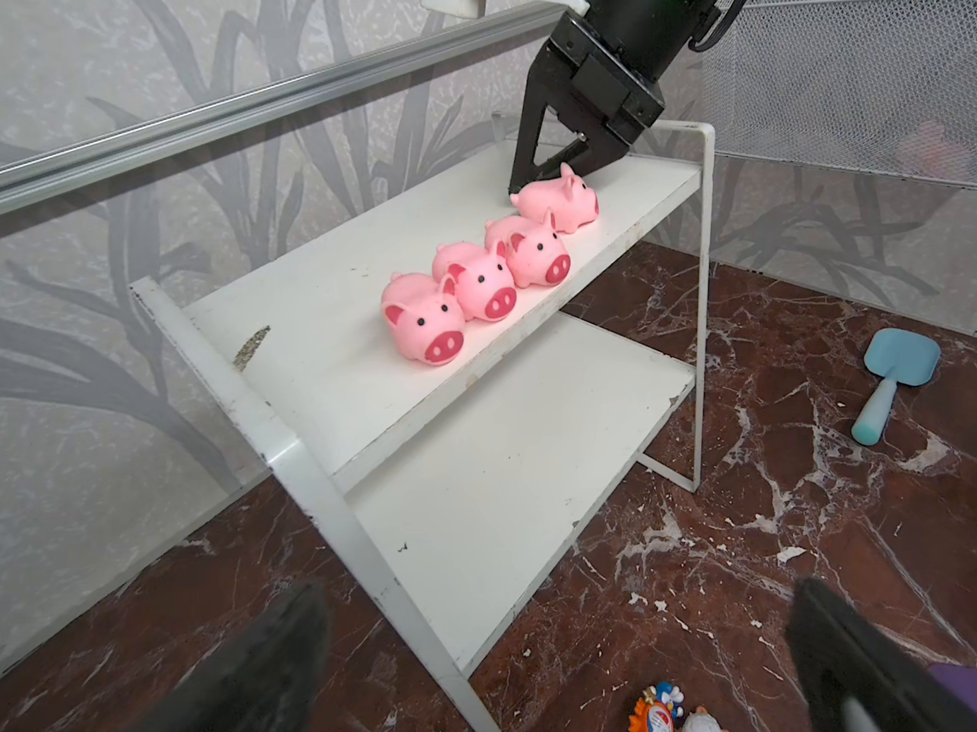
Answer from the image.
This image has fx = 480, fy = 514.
Please state the horizontal and vertical adjustment that aligns the gripper's axis with the pink pig at 422,310. Reply in plain English.
Needs 0.054 meters left and 0.008 meters up to point at the pink pig at 422,310.
how much distance between gripper fingers and the white shelf leg at 704,252
Tell me briefly.
approx 0.296 meters
Estimate depth: the pink pig at 422,310. Tell me briefly.
Around 0.197 meters.
